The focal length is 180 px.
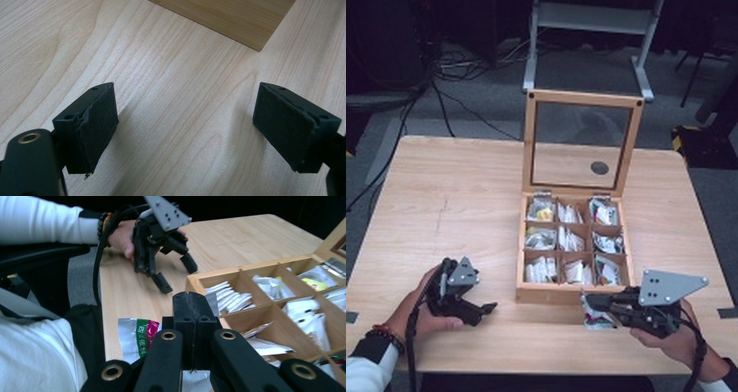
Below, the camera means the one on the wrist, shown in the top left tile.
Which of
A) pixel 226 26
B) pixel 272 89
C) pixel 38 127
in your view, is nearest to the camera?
pixel 272 89

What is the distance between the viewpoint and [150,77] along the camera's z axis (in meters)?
0.112

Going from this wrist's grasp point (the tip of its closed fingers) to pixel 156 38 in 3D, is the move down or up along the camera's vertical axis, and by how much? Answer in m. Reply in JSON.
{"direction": "up", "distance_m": 0.045}

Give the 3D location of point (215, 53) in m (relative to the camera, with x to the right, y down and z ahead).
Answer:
(0.029, -0.030, 0.120)

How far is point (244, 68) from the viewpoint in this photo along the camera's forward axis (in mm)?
115

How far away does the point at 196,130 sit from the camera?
0.098 meters

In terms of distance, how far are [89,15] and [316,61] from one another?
0.167 meters

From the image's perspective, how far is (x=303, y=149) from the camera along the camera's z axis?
0.192ft

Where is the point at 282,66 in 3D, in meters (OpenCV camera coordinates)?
(0.072, -0.021, 0.116)

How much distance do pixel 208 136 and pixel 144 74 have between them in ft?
0.178

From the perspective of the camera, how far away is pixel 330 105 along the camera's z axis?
4.12 inches

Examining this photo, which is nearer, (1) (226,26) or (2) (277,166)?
(2) (277,166)

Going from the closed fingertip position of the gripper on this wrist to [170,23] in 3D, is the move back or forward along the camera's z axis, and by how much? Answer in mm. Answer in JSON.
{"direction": "forward", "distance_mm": 20}

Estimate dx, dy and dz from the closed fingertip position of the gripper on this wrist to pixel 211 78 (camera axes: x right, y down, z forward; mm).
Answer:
(15, -15, 1)

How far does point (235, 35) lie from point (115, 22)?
3.45 inches

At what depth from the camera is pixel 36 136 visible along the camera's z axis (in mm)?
61

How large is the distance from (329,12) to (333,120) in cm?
13.4

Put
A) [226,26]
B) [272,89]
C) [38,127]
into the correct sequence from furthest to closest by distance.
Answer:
[226,26] → [38,127] → [272,89]

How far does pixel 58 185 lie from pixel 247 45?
0.413 ft

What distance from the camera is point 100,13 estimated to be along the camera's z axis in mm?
136

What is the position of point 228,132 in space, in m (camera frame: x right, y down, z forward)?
(0.030, 0.019, 0.098)

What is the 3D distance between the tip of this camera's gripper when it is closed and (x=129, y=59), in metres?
0.048

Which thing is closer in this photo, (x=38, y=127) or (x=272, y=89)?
(x=272, y=89)

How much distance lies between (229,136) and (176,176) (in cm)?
3.5

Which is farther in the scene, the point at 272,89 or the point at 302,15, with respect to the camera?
the point at 302,15

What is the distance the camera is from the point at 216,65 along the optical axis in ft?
0.382

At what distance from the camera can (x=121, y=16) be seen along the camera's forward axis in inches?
5.31
